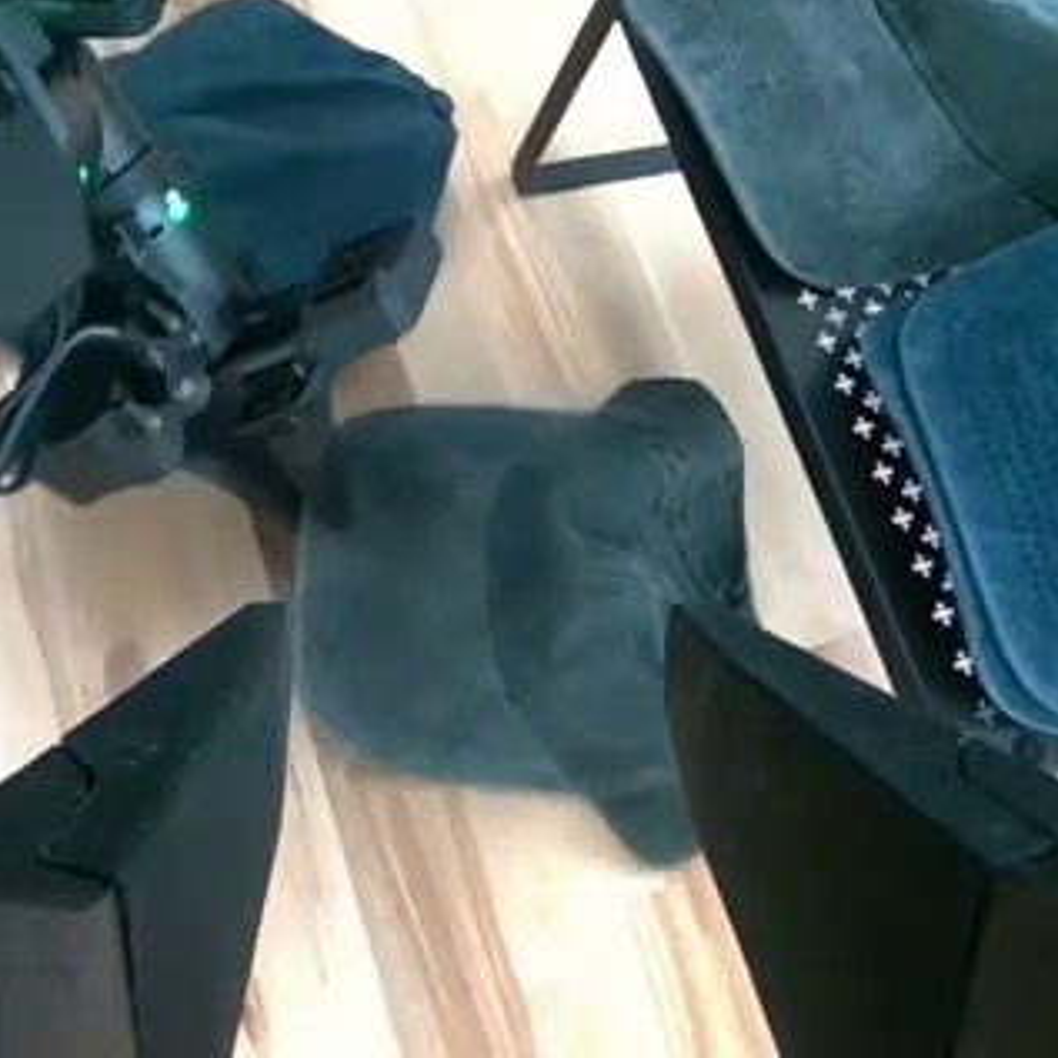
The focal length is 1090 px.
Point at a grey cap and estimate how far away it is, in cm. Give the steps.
Pixel: (522, 592)
Edges: (475, 784), (562, 410)
Size in the image = sqrt((562 - 475)^2 + (784 - 410)^2) = 384 px
True size ≈ 15.9 cm
Depth = focal length * true size / size in the image = 1090 * 15.9 / 384 = 45.1 cm
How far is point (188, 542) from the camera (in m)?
0.464
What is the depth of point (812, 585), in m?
0.506
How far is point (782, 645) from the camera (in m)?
0.093
